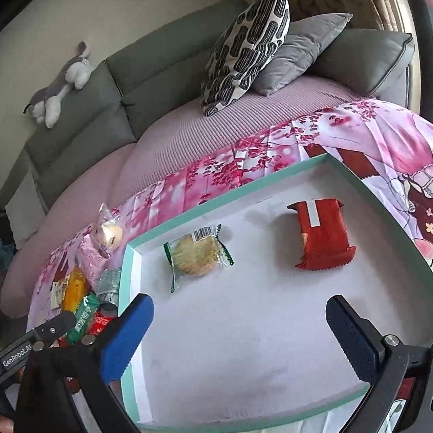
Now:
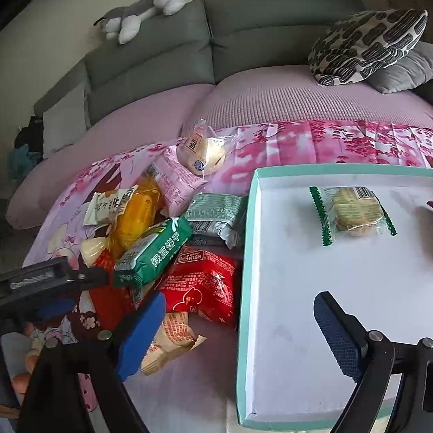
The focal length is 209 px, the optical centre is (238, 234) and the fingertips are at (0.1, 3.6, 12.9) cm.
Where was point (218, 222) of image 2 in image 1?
[109, 293]
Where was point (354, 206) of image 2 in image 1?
[188, 252]
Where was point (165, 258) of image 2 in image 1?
[84, 324]
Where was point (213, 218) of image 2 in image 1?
[107, 290]
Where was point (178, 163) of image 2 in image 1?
[92, 248]
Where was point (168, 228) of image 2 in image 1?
[81, 305]
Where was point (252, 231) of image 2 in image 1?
[124, 295]
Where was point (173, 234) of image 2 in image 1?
[86, 308]
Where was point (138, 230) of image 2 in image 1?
[75, 308]
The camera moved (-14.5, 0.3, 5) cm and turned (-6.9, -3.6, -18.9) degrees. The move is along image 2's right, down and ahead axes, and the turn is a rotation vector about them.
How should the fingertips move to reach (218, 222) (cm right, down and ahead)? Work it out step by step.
In image 1: (109, 293)
Lens distortion: too large to triangulate
Depth ~ 19.0 cm
Right of the camera = (x - centre x) * depth / focal length = (218 - 238) * 19.0 / 209 = -1.8 cm
Down from the camera = (y - centre y) * depth / focal length = (222 - 234) * 19.0 / 209 = -1.1 cm
From the fingertips = (right, down, depth) - fingertips = (-1.8, -1.1, 19.0) - (0.1, 3.6, 12.9) = (-1.9, -4.7, 6.1) cm
Is that point where the fingertips would close? no
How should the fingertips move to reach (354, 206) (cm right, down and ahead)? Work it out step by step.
In image 1: (188, 252)
Lens distortion: too large to triangulate
Depth ~ 17.0 cm
Right of the camera ~ 10.7 cm
Down from the camera ~ -2.6 cm
From the fingertips = (right, down, depth) - fingertips = (10.7, -2.6, 17.0) - (0.1, 3.6, 12.9) = (10.6, -6.2, 4.1) cm
Is that point where the fingertips would close? no
